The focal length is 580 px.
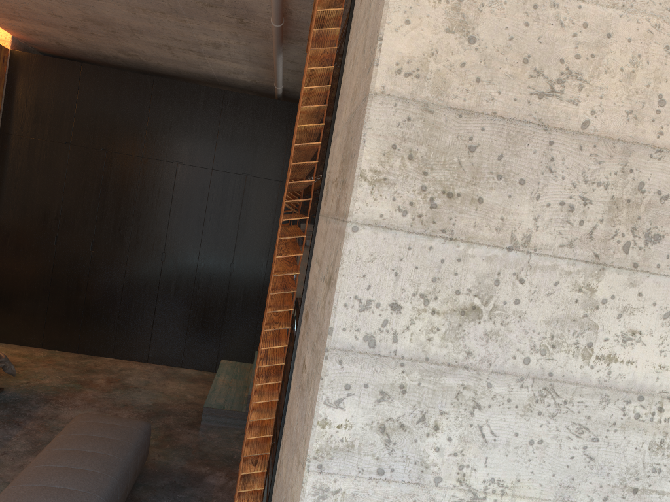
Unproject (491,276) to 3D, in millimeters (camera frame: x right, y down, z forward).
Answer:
(248, 40, 923)

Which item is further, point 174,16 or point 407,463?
point 174,16

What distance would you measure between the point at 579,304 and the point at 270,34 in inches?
154

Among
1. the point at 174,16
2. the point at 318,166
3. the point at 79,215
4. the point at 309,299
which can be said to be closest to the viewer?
the point at 309,299

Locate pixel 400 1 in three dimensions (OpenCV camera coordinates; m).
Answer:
(0.10, -0.38, 0.88)

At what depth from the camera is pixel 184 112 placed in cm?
609

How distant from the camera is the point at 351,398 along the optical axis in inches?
36.1

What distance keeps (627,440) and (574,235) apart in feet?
1.18

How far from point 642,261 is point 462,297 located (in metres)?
0.31

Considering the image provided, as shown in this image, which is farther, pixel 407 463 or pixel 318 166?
pixel 318 166

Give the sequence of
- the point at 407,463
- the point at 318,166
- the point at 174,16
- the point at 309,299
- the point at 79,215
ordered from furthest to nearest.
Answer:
the point at 79,215
the point at 174,16
the point at 318,166
the point at 309,299
the point at 407,463

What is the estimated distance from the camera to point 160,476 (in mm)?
3863

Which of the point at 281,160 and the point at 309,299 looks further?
the point at 281,160

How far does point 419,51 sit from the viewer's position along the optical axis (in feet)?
2.91

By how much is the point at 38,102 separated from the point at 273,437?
528 centimetres

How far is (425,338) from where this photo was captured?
0.92 m

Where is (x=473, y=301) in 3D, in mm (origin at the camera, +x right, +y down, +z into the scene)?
(220, 81, 924)

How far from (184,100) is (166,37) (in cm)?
117

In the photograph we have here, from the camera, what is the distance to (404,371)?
923 millimetres

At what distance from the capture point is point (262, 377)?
1.64 meters

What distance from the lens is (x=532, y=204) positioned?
920mm

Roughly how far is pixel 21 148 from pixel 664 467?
6.42m

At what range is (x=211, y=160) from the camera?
242 inches
